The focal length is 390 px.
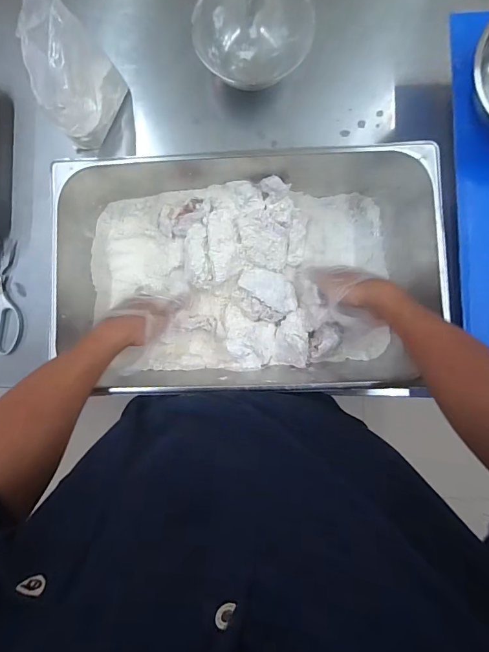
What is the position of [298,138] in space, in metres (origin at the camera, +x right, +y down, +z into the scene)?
(0.092, -0.337, 0.652)

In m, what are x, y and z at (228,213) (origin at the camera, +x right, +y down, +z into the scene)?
(-0.027, -0.182, 0.585)

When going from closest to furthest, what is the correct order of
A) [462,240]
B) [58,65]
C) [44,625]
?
[44,625], [58,65], [462,240]

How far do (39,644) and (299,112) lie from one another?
733mm

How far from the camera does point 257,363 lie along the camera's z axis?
23.62 inches

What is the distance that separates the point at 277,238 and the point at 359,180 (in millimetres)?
191

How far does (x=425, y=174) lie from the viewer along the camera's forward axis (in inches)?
19.97

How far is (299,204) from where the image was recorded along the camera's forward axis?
64.5 cm

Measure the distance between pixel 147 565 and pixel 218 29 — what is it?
0.74 m

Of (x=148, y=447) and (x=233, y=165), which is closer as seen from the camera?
(x=148, y=447)

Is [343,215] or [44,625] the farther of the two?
[343,215]

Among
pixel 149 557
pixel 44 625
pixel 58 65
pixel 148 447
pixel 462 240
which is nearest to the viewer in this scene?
pixel 44 625

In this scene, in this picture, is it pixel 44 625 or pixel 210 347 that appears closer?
pixel 44 625

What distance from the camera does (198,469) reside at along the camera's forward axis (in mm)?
342

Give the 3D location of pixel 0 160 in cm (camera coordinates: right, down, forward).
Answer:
(-43.8, -30.2, 62.8)

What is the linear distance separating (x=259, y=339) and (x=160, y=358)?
0.16 metres

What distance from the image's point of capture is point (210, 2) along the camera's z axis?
21.93 inches

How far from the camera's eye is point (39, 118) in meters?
0.62

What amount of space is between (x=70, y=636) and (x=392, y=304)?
43.4 centimetres

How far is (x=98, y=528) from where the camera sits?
0.901ft

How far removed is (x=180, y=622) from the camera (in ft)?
0.70

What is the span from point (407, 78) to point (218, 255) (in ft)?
1.49

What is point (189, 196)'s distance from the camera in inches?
23.67
